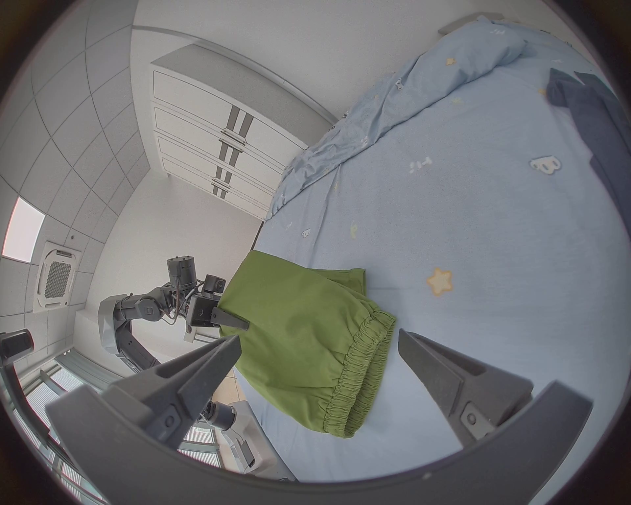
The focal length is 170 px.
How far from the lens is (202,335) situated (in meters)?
2.769

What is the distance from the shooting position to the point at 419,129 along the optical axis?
1.047 feet

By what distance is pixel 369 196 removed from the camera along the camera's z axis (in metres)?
0.386

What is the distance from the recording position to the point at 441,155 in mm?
247

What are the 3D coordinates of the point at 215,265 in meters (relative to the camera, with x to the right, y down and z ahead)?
(-1.818, 0.230, 2.870)

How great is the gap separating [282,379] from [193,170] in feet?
7.773

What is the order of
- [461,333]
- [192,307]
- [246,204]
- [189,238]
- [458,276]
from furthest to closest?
[189,238]
[246,204]
[192,307]
[458,276]
[461,333]

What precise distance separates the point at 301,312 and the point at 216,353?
17.3 cm

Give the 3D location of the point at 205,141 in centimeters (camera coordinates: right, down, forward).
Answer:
(-101.5, -103.7, 125.0)

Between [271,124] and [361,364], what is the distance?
4.625 ft

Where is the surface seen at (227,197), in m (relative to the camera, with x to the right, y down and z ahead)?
(-1.195, -0.759, 2.129)

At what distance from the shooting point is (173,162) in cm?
155.6

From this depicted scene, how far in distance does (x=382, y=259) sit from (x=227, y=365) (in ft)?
0.895

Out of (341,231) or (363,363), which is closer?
(363,363)

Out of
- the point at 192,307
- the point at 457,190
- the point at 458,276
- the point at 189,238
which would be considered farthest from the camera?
the point at 189,238

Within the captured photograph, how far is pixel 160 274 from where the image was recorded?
2448mm

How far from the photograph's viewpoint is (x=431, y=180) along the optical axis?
253mm

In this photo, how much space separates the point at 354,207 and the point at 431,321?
0.313 metres

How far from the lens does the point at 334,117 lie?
51.47 inches

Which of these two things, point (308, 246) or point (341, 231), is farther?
point (308, 246)

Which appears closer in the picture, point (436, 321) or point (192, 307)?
point (436, 321)

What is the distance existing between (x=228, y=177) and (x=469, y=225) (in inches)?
82.62

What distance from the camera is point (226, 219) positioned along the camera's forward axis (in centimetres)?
305.2
